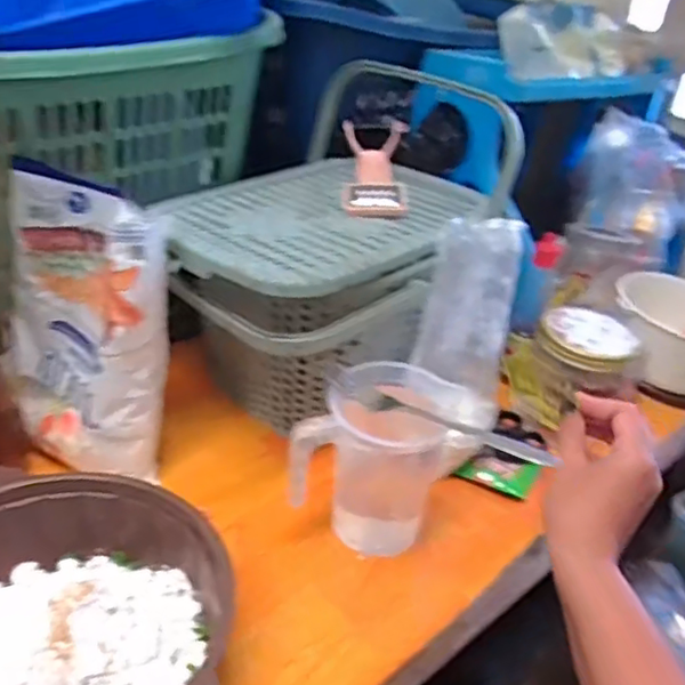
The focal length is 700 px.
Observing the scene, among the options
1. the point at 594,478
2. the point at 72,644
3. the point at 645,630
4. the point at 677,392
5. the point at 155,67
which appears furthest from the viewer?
the point at 677,392

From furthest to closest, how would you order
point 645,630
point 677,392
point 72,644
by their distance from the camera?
point 677,392 → point 645,630 → point 72,644

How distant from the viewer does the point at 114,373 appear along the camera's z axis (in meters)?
0.538

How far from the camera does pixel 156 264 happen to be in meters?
0.523

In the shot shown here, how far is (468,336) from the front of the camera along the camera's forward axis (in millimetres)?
603

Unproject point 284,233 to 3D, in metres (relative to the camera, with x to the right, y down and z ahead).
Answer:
(-0.050, -0.094, 0.607)

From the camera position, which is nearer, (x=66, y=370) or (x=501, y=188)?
(x=66, y=370)

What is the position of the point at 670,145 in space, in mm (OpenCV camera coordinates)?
(424, -254, 908)

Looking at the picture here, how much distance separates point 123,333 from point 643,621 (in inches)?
16.08

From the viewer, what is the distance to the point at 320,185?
28.43 inches

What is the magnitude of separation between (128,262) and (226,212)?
0.163 meters

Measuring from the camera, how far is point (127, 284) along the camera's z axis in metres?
0.504

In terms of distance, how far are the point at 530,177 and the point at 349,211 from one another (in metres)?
0.449

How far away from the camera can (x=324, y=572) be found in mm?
545

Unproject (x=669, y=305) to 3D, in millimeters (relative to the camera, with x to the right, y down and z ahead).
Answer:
(398, -45, 855)

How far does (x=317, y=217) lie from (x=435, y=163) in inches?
7.60

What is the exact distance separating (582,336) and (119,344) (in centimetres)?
40.4

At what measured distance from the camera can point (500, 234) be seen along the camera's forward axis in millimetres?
588

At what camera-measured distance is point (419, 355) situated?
2.020ft

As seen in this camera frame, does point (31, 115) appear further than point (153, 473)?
No

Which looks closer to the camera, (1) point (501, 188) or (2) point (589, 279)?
(1) point (501, 188)

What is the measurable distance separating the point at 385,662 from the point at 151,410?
0.864 ft

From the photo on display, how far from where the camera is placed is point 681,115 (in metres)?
1.037
